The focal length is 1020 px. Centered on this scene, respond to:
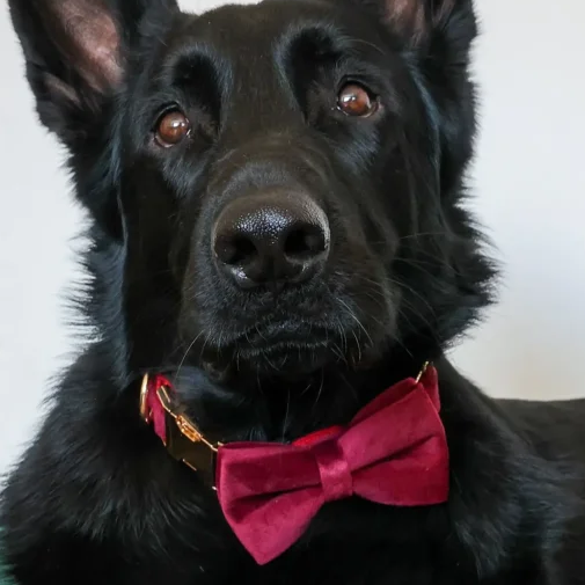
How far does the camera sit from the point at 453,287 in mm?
1396

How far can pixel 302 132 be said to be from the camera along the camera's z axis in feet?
4.24

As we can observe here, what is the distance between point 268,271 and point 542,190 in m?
1.60

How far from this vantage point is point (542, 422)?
1857 millimetres

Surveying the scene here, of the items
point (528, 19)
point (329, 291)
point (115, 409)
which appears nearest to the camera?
point (329, 291)

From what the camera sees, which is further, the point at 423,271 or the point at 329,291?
the point at 423,271

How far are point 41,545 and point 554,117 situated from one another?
1.73 meters

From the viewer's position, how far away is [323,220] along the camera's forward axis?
3.63 feet

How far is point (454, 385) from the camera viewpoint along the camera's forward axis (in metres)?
1.41

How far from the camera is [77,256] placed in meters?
1.51

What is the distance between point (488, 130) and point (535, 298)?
44 cm

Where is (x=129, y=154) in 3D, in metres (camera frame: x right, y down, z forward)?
(-0.22, -0.19, 1.43)

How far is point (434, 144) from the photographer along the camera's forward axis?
146 cm

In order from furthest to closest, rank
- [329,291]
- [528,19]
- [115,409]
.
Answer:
[528,19]
[115,409]
[329,291]

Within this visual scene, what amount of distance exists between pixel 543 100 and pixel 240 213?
1.65 meters

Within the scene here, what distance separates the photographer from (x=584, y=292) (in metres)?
2.50

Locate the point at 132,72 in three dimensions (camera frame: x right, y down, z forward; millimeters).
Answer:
(-231, -321, 1513)

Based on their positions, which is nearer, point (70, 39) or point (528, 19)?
point (70, 39)

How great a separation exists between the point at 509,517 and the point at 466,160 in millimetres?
530

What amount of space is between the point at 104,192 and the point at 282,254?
1.60 feet

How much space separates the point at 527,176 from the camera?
2.53 metres

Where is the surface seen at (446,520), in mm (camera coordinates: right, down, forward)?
(192, 285, 1255)

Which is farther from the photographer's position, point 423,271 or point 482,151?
point 482,151
